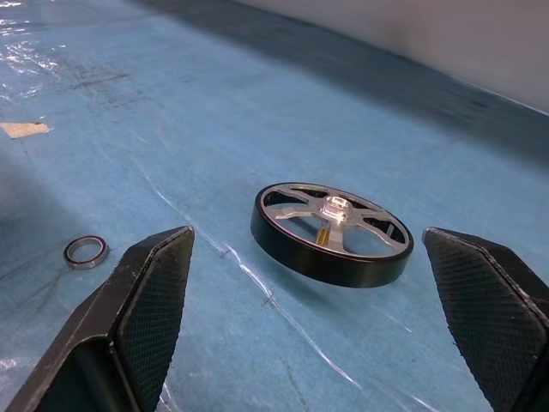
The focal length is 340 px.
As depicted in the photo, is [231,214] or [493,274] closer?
[493,274]

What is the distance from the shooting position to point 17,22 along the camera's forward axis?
0.420 metres

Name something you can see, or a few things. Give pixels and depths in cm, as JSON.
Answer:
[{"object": "flat black spoked rotor", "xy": [330, 232], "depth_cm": 16.0}]

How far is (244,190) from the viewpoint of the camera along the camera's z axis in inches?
9.05

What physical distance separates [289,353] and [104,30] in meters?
0.472

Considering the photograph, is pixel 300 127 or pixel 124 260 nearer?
pixel 124 260

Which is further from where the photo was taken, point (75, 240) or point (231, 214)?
point (231, 214)

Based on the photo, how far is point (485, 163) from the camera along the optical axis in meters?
0.311

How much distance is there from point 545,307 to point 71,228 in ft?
0.675

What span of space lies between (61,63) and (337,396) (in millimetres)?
394

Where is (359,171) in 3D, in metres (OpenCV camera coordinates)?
(0.073, -0.027, 0.270)

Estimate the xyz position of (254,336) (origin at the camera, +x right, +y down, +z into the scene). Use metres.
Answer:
(-0.007, 0.061, 0.156)

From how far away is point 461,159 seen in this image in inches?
12.28

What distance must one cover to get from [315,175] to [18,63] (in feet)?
1.041

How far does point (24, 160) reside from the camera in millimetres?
222

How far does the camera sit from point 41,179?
21.2 centimetres

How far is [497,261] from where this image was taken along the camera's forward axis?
0.242 ft

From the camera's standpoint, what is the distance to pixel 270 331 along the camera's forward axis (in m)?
0.159
